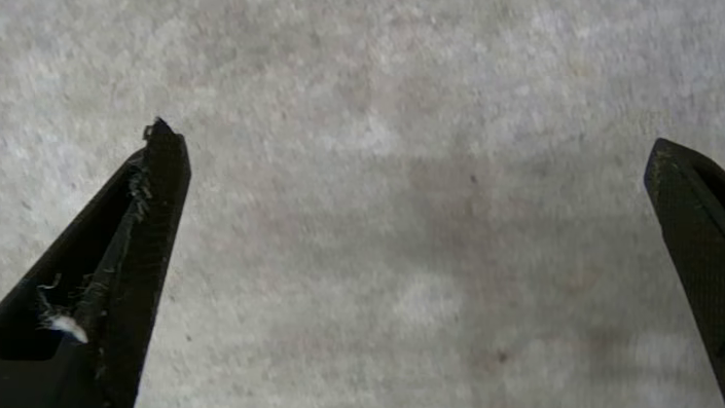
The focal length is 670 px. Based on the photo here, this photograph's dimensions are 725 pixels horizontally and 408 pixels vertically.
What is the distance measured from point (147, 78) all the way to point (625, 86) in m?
0.20

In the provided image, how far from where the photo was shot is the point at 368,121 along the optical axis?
0.28 metres

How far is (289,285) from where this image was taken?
1.038ft

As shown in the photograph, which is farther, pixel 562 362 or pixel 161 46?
pixel 562 362

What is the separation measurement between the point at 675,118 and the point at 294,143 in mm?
156

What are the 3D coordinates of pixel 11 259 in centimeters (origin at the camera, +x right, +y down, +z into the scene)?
(-17.6, 2.8, 32.9)

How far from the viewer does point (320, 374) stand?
0.34 meters

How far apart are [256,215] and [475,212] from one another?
98 millimetres

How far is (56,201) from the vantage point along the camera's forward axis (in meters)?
0.31

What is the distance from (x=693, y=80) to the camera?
26.2 cm

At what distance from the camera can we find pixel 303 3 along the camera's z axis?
0.839ft

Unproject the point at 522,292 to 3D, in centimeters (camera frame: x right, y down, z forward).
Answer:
(7.2, 4.1, 30.7)

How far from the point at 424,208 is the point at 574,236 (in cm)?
6.8

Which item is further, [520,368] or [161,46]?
[520,368]

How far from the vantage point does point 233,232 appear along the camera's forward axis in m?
0.31

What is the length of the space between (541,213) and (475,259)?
0.04m

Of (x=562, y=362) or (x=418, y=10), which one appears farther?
(x=562, y=362)

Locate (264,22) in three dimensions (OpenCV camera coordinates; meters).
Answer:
(-0.039, -0.071, 0.260)

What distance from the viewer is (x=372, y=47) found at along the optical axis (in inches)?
10.31

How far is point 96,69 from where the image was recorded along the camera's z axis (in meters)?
0.28
